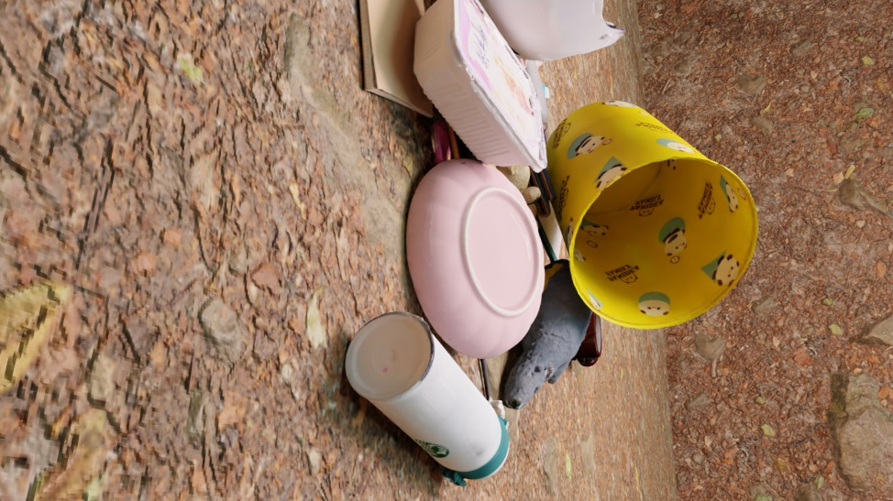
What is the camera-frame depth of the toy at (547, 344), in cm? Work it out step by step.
Edges: (569, 264), (507, 407)
True span across the line of sight ≈ 20.1 cm
Span in pixels = √((569 − 507)² + (407 − 264)²) = 156 px
Focal length ≈ 840 px
Depth = focal length × true span ÷ span in pixels = 840 × 20.1 ÷ 156 = 108.2 cm
